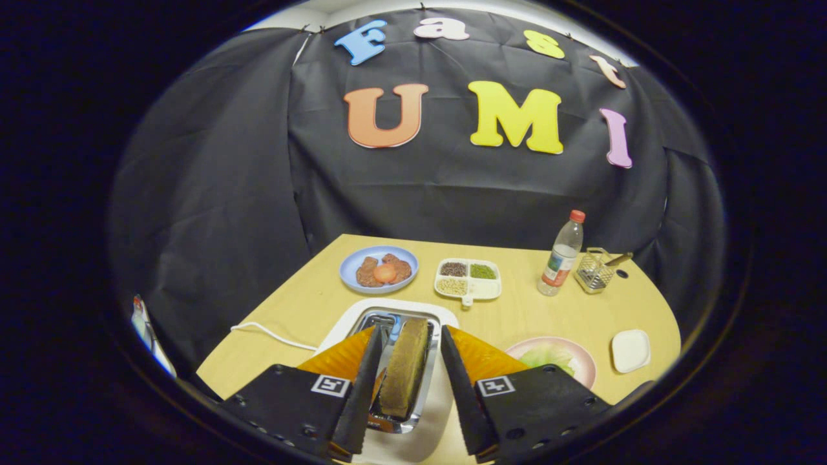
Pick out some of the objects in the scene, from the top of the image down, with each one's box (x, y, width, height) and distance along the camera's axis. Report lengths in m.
1. colorful letter: [468, 81, 95, 73], 0.533 m
2. colorful letter: [344, 84, 84, 64], 0.656 m
3. clear plastic bottle: [537, 210, 48, 86], 0.357 m
4. blue plate: [340, 245, 79, 49], 0.522 m
5. white divided tray: [434, 258, 68, 49], 0.447 m
6. tomato slice: [373, 264, 24, 19], 0.486 m
7. green lettuce: [519, 342, 55, 35], 0.242 m

